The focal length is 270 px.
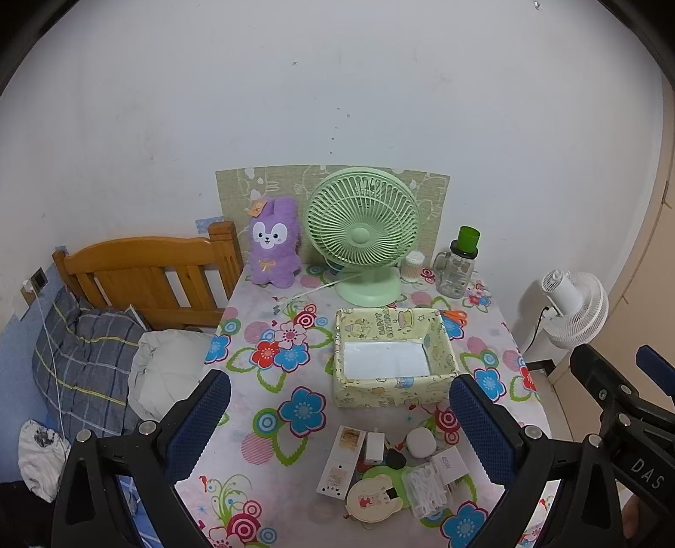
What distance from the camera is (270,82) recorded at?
1.525 feet

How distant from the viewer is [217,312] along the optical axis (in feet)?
2.748

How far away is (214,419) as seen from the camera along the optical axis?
86mm

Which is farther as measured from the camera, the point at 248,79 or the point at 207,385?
the point at 248,79

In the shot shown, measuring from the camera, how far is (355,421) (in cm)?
39.3

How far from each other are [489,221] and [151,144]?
0.968m

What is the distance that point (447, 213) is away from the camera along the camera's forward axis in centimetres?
66.5

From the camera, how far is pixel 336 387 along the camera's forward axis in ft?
1.205

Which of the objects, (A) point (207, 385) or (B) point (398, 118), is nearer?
(A) point (207, 385)

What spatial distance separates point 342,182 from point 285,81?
30.9cm

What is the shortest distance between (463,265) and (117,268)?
1100mm

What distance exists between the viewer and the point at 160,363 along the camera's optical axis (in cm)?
51.8

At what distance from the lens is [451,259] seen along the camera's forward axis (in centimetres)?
60.2

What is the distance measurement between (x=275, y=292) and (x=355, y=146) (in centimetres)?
40.9

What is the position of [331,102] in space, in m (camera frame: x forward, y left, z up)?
(0.503, 0.015, 0.387)

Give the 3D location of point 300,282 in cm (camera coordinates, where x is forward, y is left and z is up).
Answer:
(69.0, 9.8, -2.3)

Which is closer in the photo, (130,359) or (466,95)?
(466,95)
